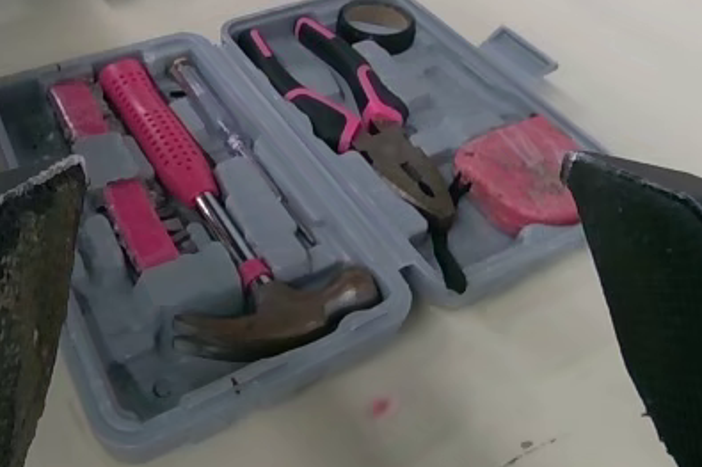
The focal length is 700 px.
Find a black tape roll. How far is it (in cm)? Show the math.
Pixel: (375, 20)
Edge pixels: (338, 14), (415, 35)
Size in pixels = sqrt((415 - 338)**2 + (35 - 14)**2) = 80 px
Real size ~ 4.4 cm
Depth = focal length * real size / size in pixels = 700 * 4.4 / 80 = 38.5 cm
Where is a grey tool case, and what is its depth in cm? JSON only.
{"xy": [150, 396], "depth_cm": 22.8}
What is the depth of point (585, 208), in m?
0.10
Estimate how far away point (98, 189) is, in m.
0.28
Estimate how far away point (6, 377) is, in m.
0.07
